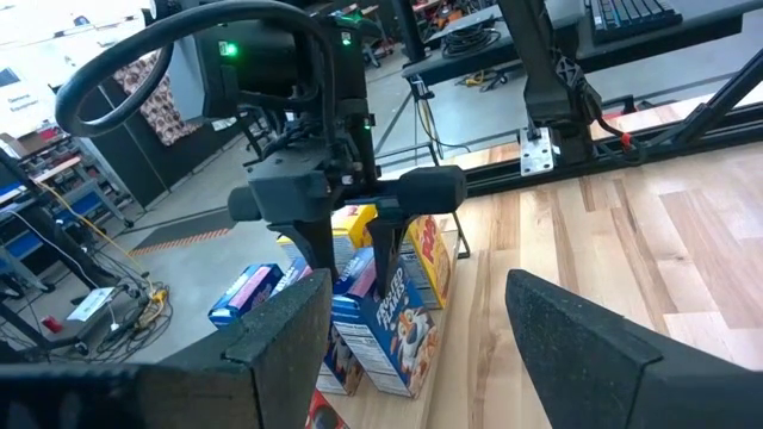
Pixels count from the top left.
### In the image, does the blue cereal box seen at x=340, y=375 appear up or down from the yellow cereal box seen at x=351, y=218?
Down

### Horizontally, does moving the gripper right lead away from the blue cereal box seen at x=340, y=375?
Yes

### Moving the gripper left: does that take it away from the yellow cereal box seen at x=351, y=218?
No

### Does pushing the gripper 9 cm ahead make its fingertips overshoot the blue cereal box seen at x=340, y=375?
No

